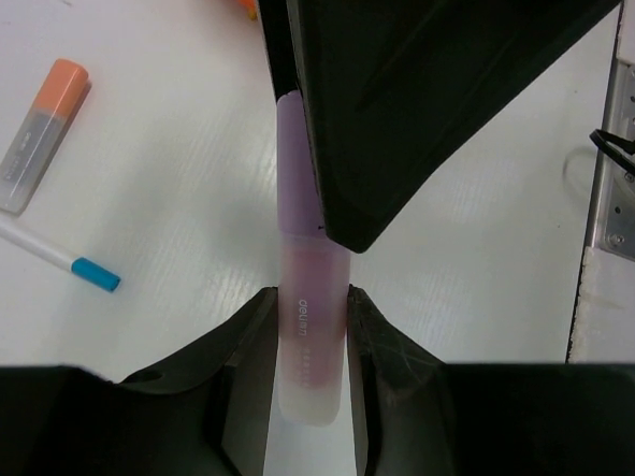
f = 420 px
3D dist the lilac marker located at column 303, row 218 to the orange-grey marker located at column 38, row 135 - 27 centimeters.
farthest of the point at column 204, row 160 and the lilac marker located at column 303, row 218 - The point at column 204, row 160.
depth reading for the orange-grey marker located at column 38, row 135 - 30 centimeters.
the point at column 573, row 279 depth (from camera) - 36 centimeters.
the point at column 37, row 158 distance from lens - 30 centimeters.
the point at column 387, row 202 ↔ the point at column 37, row 158 distance - 30 centimeters.
the point at column 204, row 160 ↔ the point at column 23, row 185 distance - 12 centimeters.
